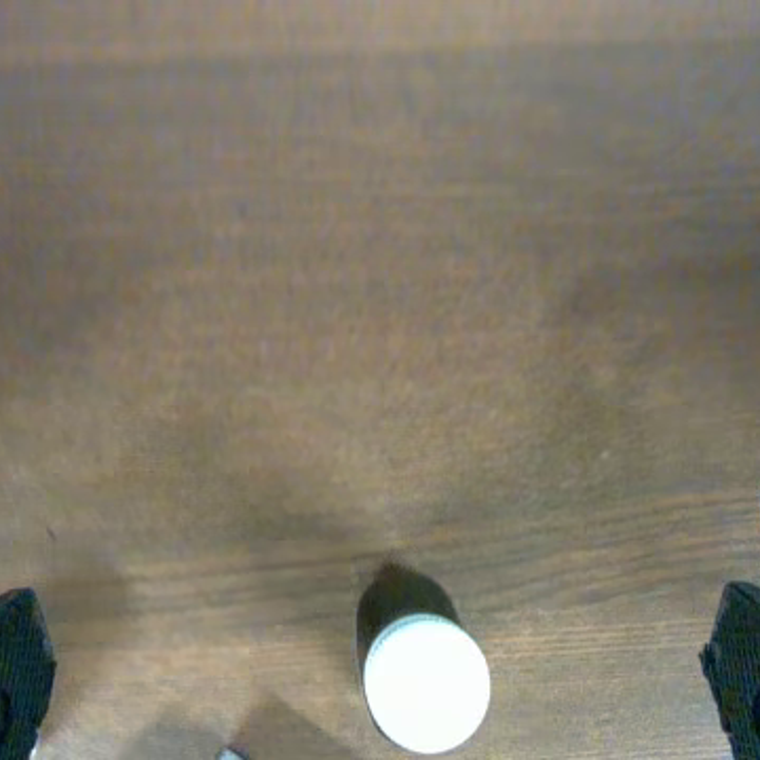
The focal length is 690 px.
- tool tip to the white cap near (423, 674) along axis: 4.6cm.
